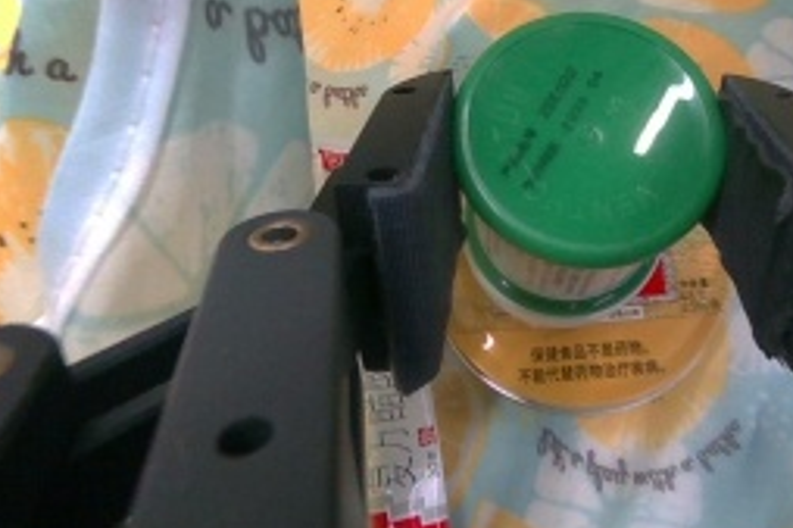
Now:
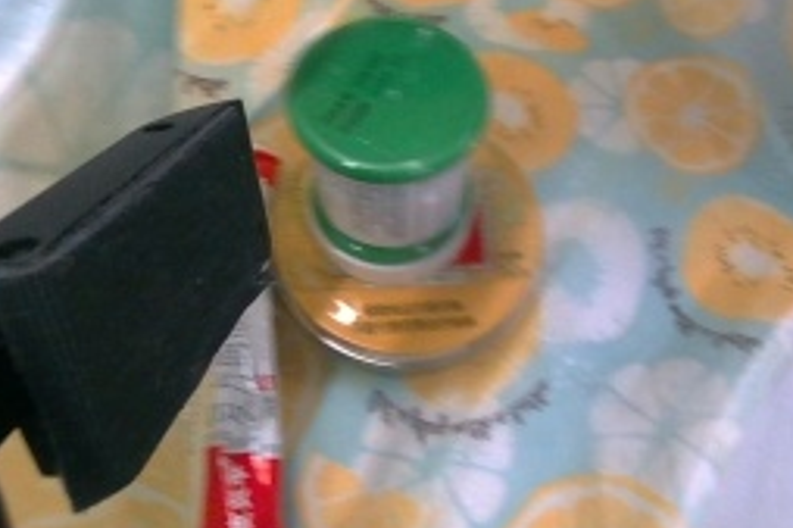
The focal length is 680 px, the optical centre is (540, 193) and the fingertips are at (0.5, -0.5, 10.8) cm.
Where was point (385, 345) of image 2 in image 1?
[556, 392]
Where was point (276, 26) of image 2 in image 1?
[413, 18]
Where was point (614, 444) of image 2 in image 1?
out of view
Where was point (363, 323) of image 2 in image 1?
[529, 369]
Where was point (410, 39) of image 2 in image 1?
[612, 44]
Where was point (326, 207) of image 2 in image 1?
[489, 251]
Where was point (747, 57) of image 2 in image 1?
out of view
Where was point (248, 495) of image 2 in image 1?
out of view
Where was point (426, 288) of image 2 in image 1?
[600, 328]
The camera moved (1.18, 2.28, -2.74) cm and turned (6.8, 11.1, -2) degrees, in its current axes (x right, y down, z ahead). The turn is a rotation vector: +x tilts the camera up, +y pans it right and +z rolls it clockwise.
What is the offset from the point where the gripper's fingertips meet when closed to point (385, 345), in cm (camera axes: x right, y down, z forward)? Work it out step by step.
In image 1: (556, 392)
Lens distortion: small
Without the rotation = (556, 392) rotated by (-6.8, -11.1, 2) degrees = (412, 485)
Disparity in y = 485 - 345 = 140 px
Pixels from centre = 485 - 193 = 292 px
Depth = (focal length × move down - pixels from centre × move ahead) / disparity = (680 × 2.28 - 292 × (-2.74)) / 140 = (1550.4 - (-800.08)) / 140 = 2350.48 / 140 = 16.8 cm
Right of the camera = (x - centre x) × depth / focal length = (385 - 540) × 16.8 / 680 = -3.8 cm
Down from the camera = (y - centre y) × depth / focal length = (345 - 193) × 16.8 / 680 = 3.8 cm
From the fingertips = (right, down, depth) - fingertips = (-3.8, 3.8, 16.8) - (0.5, -0.5, 10.8) = (-4.3, 4.3, 6.0) cm
Between the fingers? no
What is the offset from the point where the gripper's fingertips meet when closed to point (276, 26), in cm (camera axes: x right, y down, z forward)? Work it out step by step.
In image 1: (413, 18)
Lens distortion: small
Without the rotation = (413, 18) rotated by (-6.8, -11.1, 2) degrees = (280, 88)
Disparity in y = 88 - 26 = 62 px
Pixels from centre = 88 - 193 = -105 px
Depth = (focal length × move down - pixels from centre × move ahead) / disparity = (680 × 2.28 - (-105) × (-2.74)) / 62 = (1550.4 - 287.7) / 62 = 1262.7 / 62 = 20.4 cm
Right of the camera = (x - centre x) × depth / focal length = (276 - 540) × 20.4 / 680 = -7.9 cm
Down from the camera = (y - centre y) × depth / focal length = (26 - 193) × 20.4 / 680 = -5.0 cm
From the fingertips = (right, down, depth) - fingertips = (-7.9, -5.0, 20.4) - (0.5, -0.5, 10.8) = (-8.4, -4.5, 9.6) cm
Between the fingers? no
